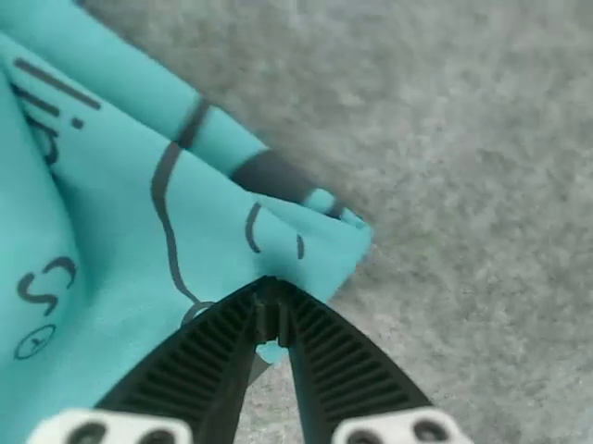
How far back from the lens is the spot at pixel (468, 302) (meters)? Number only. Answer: 0.141
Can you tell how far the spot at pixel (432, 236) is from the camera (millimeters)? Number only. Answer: 132
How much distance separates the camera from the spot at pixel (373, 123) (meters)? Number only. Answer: 0.119
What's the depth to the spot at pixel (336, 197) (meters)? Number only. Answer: 0.126
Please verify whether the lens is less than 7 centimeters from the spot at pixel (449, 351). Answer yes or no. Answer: no
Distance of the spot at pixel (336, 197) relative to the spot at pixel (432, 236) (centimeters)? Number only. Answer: 3.3
